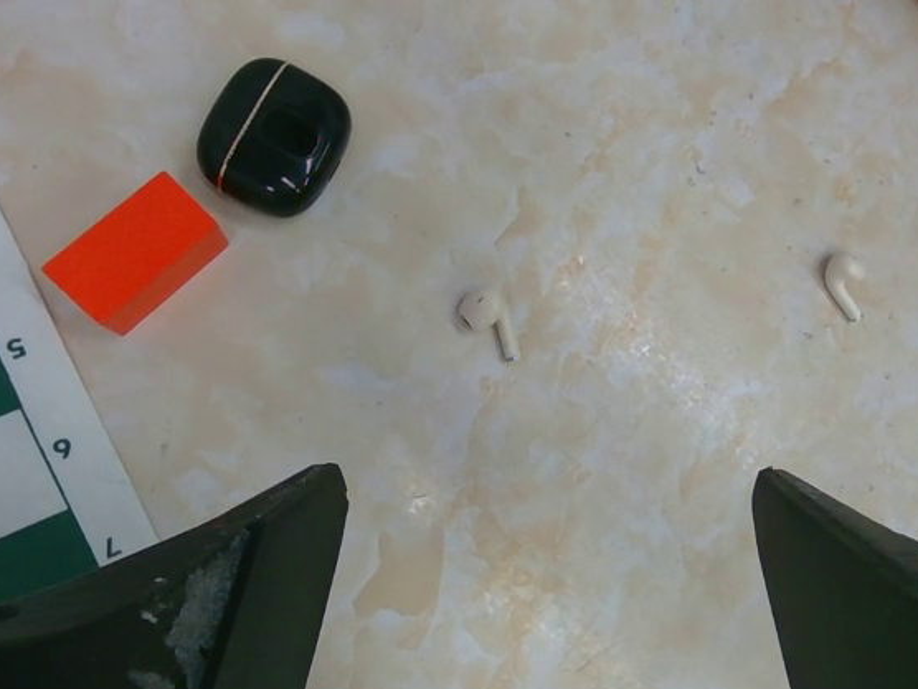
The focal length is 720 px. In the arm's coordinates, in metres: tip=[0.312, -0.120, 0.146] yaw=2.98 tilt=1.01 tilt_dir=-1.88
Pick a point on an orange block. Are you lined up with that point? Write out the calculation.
Orange block: pixel (154, 240)
Going straight down, the gripper lands at: (467, 486)
Offset right in the picture ≈ -0.108 m
Offset up in the picture ≈ 0.080 m
Picture right, in the arm's axes = (cos(yaw), sin(yaw)) = (cos(2.98), sin(2.98)) = (-0.987, 0.161)
Picture up, in the arm's axes = (-sin(yaw), cos(yaw)) = (-0.161, -0.987)
Move = offset right · picture right + offset up · picture up = -0.108 · (-0.987, 0.161) + 0.080 · (-0.161, -0.987) = (0.094, -0.096) m
Goal = tip + move = (0.312, -0.120) + (0.094, -0.096) = (0.406, -0.216) m
Distance to move = √(0.094² + (-0.096)²) = 0.134 m
Lined up (within 0.02 m)? 0.134 ≥ 0.02, so no
